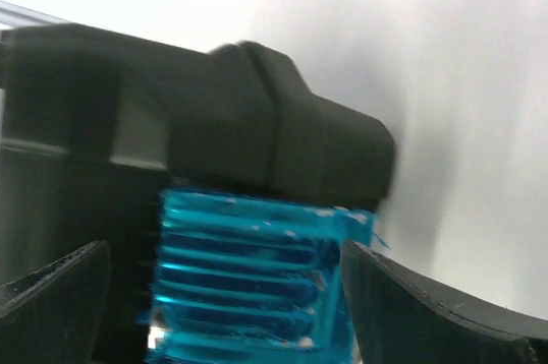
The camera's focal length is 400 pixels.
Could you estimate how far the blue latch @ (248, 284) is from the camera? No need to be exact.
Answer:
Around 16 centimetres
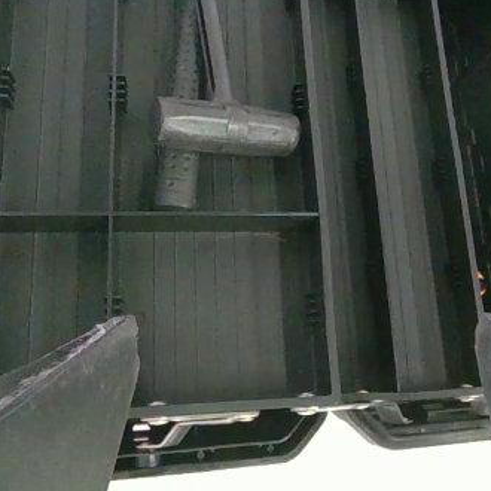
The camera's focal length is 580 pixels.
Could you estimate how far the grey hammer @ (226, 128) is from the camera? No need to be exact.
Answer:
Around 27 centimetres
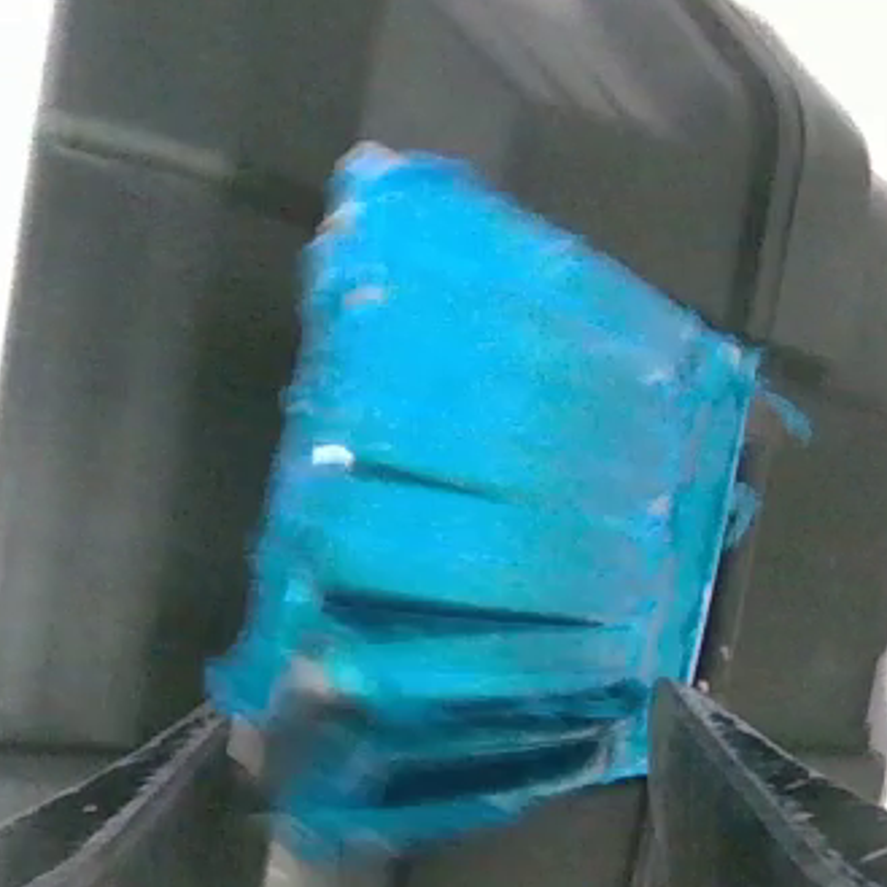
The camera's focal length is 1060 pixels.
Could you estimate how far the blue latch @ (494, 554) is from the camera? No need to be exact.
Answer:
Around 15 centimetres
